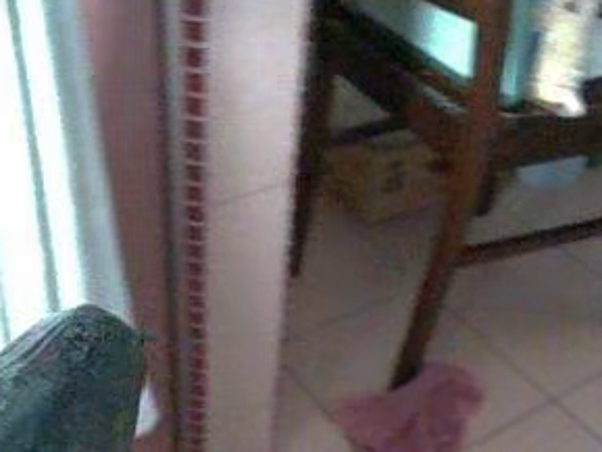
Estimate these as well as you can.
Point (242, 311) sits 31.9 inches from the camera.
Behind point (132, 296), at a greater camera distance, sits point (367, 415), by 12.2 inches.
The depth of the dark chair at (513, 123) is 34.2 inches.
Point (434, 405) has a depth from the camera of 42.4 inches.
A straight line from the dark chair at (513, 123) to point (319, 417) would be 17.9 inches long.
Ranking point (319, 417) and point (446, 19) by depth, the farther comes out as point (319, 417).
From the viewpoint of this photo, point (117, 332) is 3.7 inches away.
